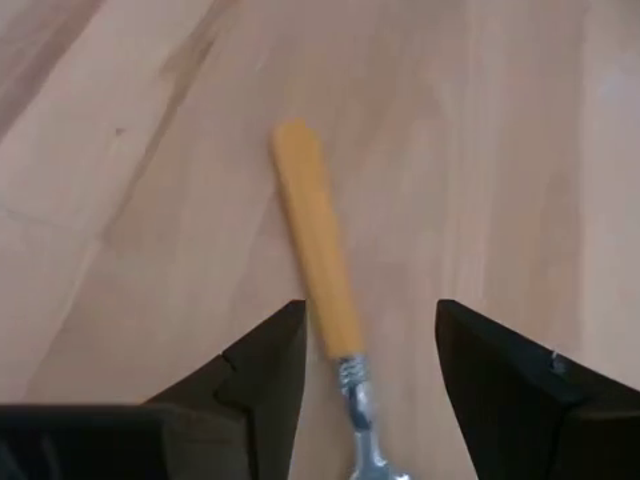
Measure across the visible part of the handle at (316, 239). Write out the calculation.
Real size ≈ 1.6 cm
Opposite edges: (296, 244), (339, 234)
Apparent size = √((339 − 296)² + (244 − 234)²) = 44 px
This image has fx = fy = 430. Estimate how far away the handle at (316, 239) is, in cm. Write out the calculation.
Distance = focal length × real size ÷ apparent size = 430 × 1.6 ÷ 44 = 15.6 cm
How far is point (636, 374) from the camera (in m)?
0.181
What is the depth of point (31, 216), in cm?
14.1
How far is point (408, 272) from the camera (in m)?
0.170
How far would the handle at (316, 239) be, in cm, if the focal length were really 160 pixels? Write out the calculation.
Distance = focal length × real size ÷ apparent size = 160 × 1.6 ÷ 44 = 5.8 cm
